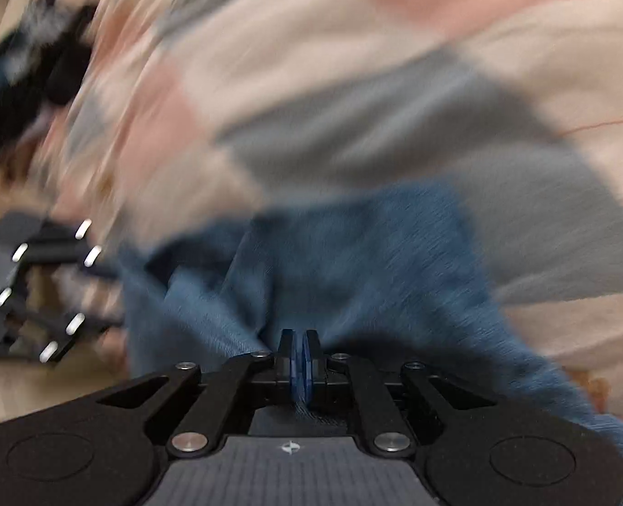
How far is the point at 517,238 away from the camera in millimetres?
125

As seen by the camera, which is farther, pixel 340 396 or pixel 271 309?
pixel 271 309

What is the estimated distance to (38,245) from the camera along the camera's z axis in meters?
0.198

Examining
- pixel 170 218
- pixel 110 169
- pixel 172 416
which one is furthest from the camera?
pixel 110 169

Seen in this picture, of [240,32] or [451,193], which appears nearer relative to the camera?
[451,193]

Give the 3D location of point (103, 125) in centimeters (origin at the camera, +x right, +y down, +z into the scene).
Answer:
(-27.5, -17.5, 37.2)

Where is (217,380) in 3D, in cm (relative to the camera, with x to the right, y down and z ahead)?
(-2.3, 3.2, 7.8)

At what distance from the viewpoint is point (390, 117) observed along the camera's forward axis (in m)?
0.161

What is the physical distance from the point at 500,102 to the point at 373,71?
0.232ft

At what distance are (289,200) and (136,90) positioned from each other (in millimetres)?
268

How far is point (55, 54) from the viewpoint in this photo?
18.03 inches

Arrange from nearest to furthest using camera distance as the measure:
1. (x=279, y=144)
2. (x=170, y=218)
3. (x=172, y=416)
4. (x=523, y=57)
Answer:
(x=172, y=416) → (x=523, y=57) → (x=279, y=144) → (x=170, y=218)

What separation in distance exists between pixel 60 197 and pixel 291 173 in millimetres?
555

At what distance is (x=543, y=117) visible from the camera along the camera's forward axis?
0.377 feet

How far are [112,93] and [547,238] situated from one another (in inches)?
19.00

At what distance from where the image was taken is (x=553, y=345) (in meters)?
0.114

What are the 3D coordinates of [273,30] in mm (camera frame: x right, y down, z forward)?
(-25, -156, 202)

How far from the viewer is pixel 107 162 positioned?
362 millimetres

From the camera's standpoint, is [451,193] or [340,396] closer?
[340,396]

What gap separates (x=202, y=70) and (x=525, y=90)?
0.762 ft

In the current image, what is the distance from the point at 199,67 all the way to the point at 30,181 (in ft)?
2.210

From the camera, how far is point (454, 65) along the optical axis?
5.48 inches

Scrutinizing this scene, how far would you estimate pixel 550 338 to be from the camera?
11.6 centimetres
